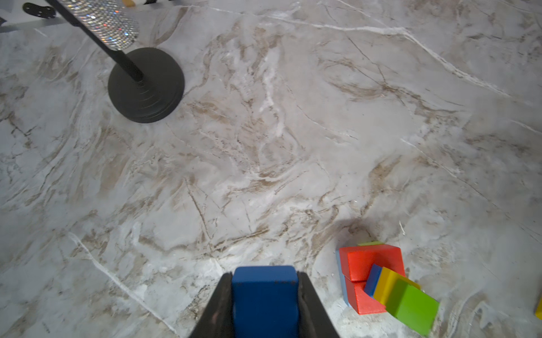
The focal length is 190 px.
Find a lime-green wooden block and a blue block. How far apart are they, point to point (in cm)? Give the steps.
Lime-green wooden block: at (409, 305), depth ~ 16.1 cm
Blue block: at (369, 289), depth ~ 19.6 cm
Gap in the image plane ~ 1.6 cm
Depth gap = 19.6 - 16.1 = 3.5 cm
Total distance = sqrt(gap in the image plane**2 + depth gap**2) = sqrt(1.6**2 + 3.5**2) = 3.8 cm
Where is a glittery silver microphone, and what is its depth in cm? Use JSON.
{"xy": [100, 14], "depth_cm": 16.3}
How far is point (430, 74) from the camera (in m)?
0.29
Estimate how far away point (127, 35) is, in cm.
18.4
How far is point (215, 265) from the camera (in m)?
0.26
